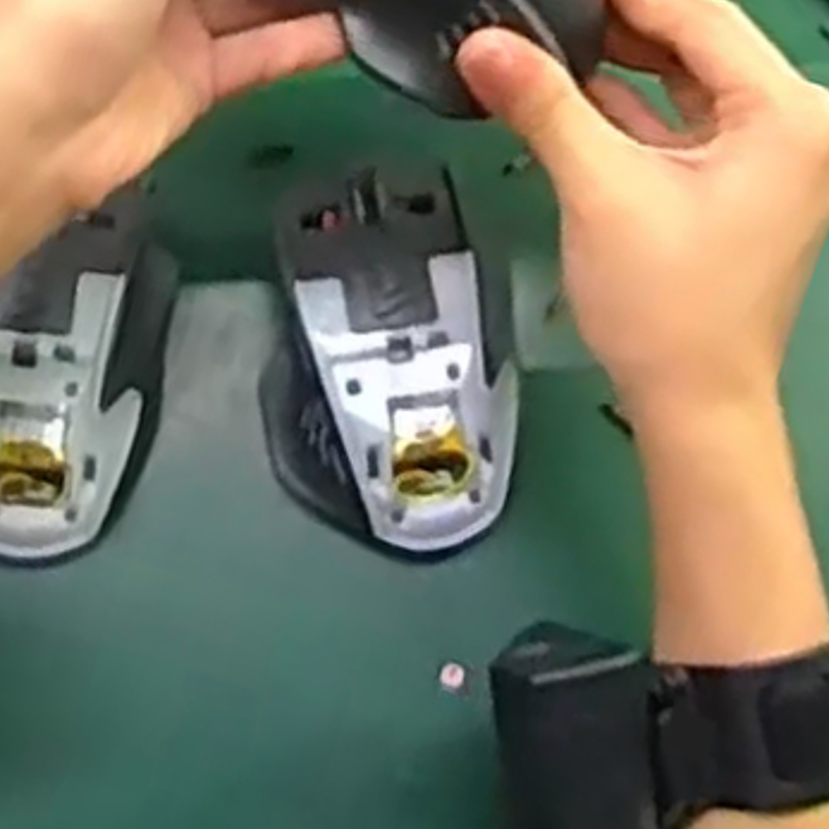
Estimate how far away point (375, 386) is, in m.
0.46
